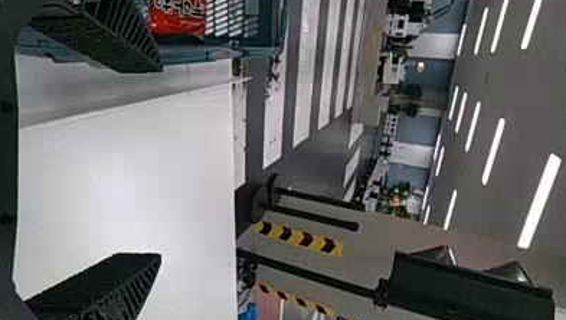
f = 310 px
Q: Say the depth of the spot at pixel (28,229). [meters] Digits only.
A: 0.33
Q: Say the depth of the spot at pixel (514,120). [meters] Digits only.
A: 4.95
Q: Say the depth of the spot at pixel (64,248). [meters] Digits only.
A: 0.37
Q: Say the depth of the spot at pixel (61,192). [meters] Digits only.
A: 0.35
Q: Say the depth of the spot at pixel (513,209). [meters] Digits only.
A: 4.28
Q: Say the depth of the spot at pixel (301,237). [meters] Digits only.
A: 2.64
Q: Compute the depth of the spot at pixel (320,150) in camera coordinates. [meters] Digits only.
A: 4.62
